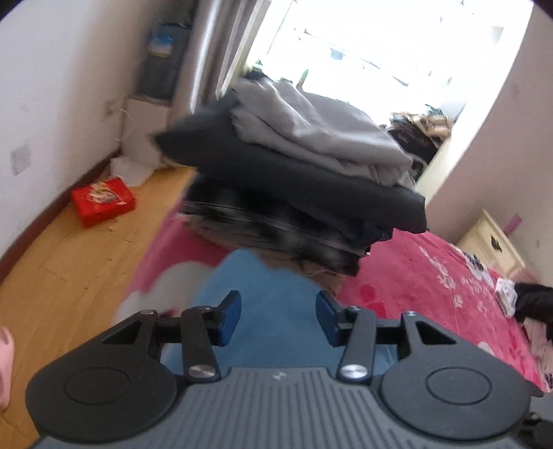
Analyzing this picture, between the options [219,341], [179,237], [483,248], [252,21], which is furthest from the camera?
[483,248]

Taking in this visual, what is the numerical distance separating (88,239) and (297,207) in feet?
2.86

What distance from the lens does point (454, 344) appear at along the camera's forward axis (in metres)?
0.07

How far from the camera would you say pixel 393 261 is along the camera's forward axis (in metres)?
0.48

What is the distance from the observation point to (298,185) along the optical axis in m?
0.25

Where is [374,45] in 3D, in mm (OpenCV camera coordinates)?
(1172, -2339, 2369)

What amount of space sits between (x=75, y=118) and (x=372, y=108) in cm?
299.8

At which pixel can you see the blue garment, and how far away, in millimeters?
(273, 294), 222 millimeters

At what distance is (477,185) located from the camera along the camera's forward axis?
1377mm

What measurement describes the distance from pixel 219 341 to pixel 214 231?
0.24 meters

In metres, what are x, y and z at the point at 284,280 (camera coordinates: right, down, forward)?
(0.005, 0.043, 0.235)

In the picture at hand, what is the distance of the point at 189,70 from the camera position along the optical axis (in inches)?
37.57

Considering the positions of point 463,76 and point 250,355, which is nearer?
point 250,355

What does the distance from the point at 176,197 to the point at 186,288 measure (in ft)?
3.17

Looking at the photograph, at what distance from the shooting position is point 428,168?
1.69m

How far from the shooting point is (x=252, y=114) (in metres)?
0.25

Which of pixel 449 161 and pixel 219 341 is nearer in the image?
pixel 219 341

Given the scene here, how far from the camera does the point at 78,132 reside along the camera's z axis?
0.74 meters
